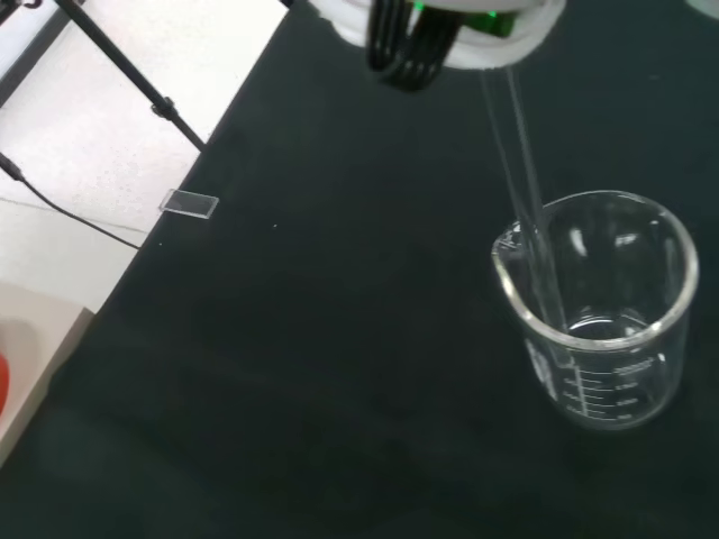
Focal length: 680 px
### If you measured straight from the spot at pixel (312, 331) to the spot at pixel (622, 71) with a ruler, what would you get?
24.9 cm.

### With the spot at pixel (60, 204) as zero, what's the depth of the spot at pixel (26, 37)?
38.6 cm.

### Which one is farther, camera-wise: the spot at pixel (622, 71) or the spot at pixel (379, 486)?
The spot at pixel (622, 71).

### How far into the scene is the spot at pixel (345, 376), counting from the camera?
38.0 cm.

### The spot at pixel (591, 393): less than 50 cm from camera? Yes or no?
Yes.

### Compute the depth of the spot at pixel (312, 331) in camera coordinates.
40.3 cm.

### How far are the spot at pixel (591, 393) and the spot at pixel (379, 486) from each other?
11.9 cm.

